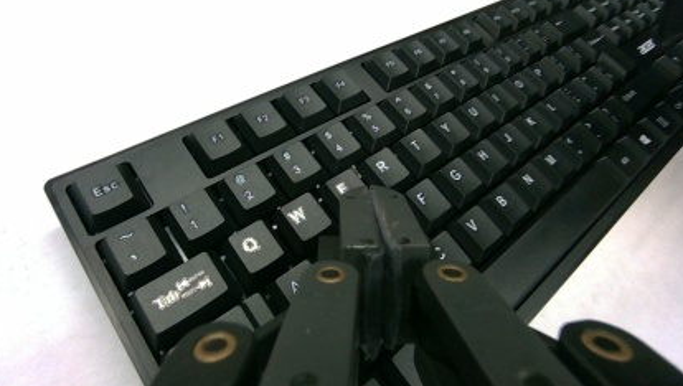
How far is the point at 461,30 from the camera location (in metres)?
0.188

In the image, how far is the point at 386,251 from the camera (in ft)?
0.253

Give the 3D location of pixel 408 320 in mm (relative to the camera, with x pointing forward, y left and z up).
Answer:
(80, -15, -28)

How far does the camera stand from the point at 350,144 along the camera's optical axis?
0.447ft

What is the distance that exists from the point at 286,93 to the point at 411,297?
3.81 inches

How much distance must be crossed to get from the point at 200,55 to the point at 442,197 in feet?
0.436

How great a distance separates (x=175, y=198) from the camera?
11.5 centimetres

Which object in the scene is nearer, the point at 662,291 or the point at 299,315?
the point at 299,315

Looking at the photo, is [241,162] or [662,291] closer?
[241,162]

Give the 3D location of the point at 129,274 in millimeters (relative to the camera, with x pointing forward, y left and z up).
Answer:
(99, 59, -23)

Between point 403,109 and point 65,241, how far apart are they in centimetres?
13.4

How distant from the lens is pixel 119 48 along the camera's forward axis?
0.543ft

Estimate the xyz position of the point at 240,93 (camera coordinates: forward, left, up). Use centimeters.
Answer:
(16.7, 4.7, 4.7)

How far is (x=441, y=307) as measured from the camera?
61mm

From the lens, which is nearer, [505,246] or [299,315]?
[299,315]

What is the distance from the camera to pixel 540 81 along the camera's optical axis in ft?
0.602

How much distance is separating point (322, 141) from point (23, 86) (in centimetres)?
12.6

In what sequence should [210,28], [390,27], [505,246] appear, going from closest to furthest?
1. [505,246]
2. [210,28]
3. [390,27]

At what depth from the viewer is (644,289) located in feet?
0.518

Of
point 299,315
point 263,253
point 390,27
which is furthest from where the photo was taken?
point 390,27

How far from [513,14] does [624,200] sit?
120 millimetres

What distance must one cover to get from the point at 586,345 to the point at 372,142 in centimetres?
9.9

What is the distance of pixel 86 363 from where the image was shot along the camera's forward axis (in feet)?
0.341
